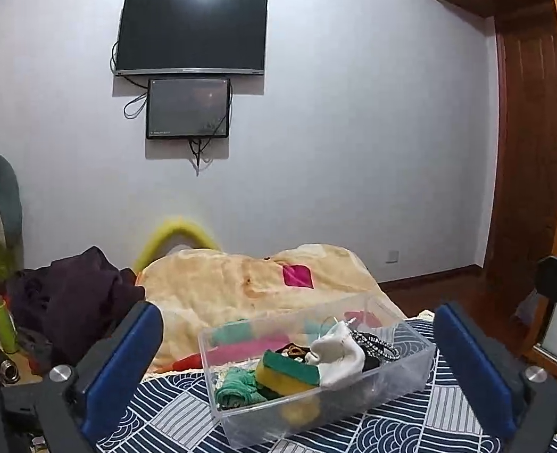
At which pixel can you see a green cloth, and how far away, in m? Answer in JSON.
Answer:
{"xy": [238, 387], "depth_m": 0.299}

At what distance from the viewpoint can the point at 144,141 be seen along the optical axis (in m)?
1.475

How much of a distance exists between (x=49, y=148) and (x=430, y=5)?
248.0cm

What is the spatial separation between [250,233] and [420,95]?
1.349m

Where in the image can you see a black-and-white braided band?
(373,344)

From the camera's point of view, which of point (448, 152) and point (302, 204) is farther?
point (448, 152)

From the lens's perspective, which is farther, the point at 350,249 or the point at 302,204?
the point at 350,249

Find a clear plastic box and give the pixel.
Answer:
(325,416)

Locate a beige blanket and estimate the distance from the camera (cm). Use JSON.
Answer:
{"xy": [256, 278], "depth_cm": 89.4}

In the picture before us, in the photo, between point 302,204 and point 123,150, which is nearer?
point 123,150

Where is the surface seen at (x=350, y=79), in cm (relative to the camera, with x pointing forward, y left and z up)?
(166.2, -39.7, 82.2)

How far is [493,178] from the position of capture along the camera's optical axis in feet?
6.746

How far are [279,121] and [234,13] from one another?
61.9cm

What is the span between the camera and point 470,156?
6.638ft

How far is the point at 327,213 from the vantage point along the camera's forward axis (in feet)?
5.984

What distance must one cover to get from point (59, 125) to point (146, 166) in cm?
53.4

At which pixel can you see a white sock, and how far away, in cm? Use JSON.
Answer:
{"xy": [341, 355], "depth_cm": 33.8}

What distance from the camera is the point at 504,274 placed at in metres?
1.985

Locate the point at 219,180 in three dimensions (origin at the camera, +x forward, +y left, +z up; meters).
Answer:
(1.622, 0.296, 0.229)

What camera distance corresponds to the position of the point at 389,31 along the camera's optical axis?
1643 mm

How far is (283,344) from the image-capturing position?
459 mm

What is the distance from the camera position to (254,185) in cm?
167.6
